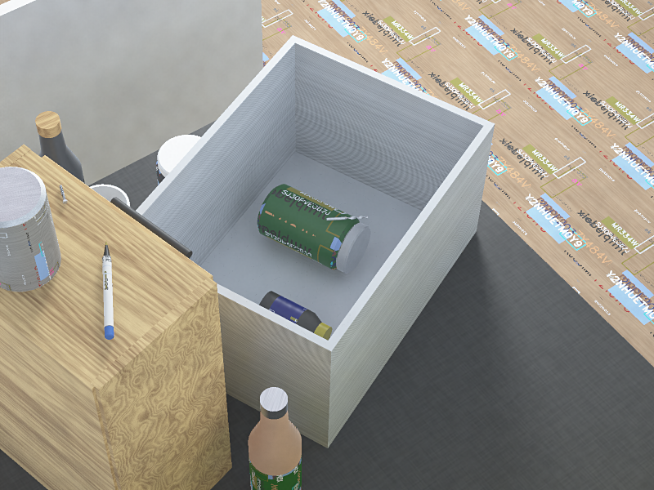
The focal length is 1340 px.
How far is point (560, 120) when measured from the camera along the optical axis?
120.41 inches

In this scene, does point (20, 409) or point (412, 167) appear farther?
point (412, 167)

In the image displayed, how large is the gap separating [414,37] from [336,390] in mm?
1782

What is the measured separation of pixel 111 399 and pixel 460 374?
578mm

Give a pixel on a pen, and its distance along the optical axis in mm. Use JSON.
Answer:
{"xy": [108, 294], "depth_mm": 1310}

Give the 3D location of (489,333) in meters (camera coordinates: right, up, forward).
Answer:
(0.213, -0.116, 1.762)

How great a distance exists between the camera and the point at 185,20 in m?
2.137

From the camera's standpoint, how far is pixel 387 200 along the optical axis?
1893 millimetres

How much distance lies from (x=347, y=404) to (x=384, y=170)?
1.228 ft

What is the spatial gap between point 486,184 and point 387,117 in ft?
3.906

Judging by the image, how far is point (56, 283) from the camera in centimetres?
132.7

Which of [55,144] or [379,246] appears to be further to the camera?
[379,246]

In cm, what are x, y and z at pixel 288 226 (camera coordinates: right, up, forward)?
(-5.2, 2.4, 178.4)

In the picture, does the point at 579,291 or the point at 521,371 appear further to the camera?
the point at 579,291

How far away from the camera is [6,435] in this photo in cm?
158.6

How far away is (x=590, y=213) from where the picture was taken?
2894 millimetres

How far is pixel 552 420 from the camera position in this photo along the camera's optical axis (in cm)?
168.4

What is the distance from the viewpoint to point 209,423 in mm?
1507
